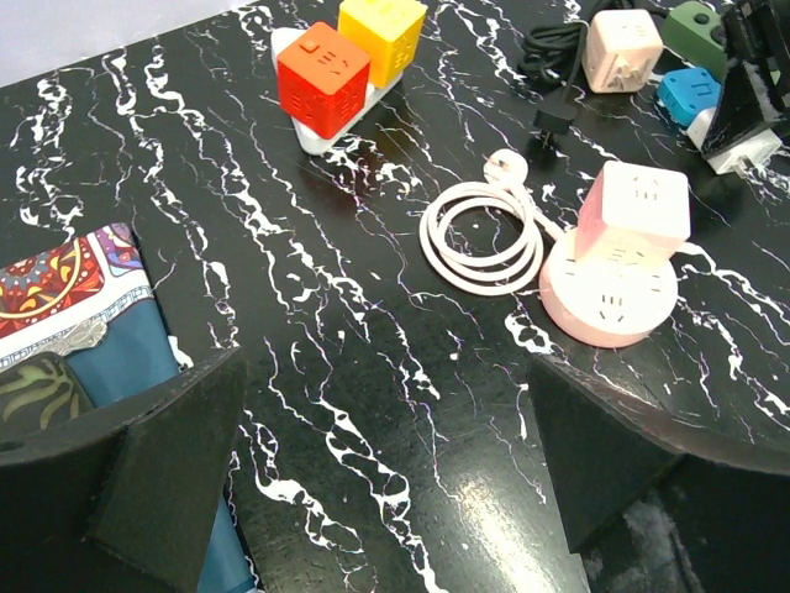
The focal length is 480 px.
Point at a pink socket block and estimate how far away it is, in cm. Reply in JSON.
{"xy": [635, 216], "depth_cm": 32.8}
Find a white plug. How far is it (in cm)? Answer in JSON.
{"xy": [605, 303], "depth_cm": 36.3}
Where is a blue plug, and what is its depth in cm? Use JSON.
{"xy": [689, 92], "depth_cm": 48.5}
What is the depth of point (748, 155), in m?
0.439
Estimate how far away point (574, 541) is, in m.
0.114
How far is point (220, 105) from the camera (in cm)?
50.1
